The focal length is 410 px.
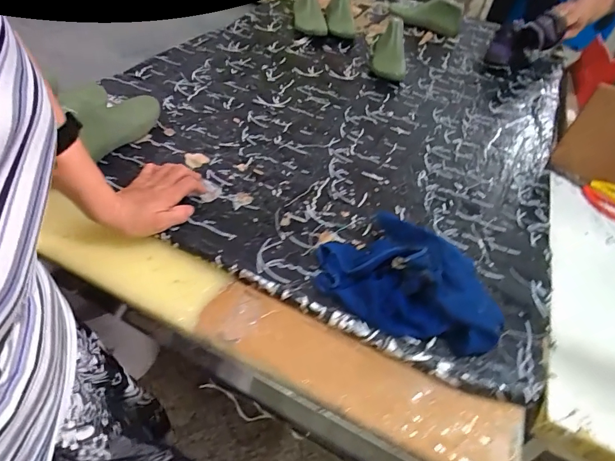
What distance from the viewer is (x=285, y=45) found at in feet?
3.029

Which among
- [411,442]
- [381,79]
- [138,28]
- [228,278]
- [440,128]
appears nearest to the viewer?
[411,442]

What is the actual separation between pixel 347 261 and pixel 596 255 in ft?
1.333

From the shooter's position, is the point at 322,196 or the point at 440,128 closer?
the point at 322,196

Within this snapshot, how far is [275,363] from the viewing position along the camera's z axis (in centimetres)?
42.3

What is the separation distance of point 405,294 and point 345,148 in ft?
0.989

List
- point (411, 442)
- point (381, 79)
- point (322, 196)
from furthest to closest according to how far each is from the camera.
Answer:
point (381, 79), point (322, 196), point (411, 442)

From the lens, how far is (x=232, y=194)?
56.5 cm

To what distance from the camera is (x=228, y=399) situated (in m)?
1.050

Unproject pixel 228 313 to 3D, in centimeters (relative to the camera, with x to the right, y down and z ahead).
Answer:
(-8.7, 9.1, 45.1)

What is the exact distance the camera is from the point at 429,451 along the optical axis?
15.13 inches

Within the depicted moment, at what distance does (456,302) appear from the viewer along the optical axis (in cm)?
42.8

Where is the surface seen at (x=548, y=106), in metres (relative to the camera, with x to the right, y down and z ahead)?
(0.470, -0.243, 0.811)

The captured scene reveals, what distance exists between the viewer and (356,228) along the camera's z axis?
1.790 feet

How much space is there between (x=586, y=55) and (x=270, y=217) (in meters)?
0.878

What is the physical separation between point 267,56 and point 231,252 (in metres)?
0.555

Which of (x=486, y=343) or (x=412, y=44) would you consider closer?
(x=486, y=343)

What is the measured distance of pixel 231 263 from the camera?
48.0 cm

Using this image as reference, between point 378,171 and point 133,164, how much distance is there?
1.184 ft

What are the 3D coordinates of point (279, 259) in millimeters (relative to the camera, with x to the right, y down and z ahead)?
(-34, 35, 493)

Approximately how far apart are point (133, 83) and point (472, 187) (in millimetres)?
615

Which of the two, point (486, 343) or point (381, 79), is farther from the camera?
point (381, 79)

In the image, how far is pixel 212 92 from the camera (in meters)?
0.755
